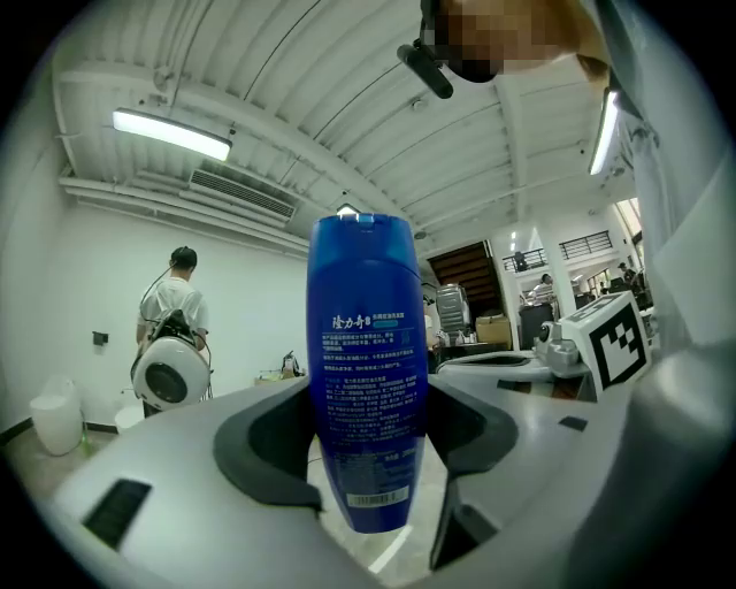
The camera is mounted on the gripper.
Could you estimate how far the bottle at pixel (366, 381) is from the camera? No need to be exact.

8 cm.

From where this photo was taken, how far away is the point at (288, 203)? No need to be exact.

199 cm.

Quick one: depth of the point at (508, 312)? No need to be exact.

243 cm.

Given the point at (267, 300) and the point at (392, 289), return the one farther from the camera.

The point at (267, 300).

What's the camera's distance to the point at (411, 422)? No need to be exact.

8 cm.

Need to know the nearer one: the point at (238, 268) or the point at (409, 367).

The point at (409, 367).

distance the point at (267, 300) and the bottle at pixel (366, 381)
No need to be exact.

256 cm.

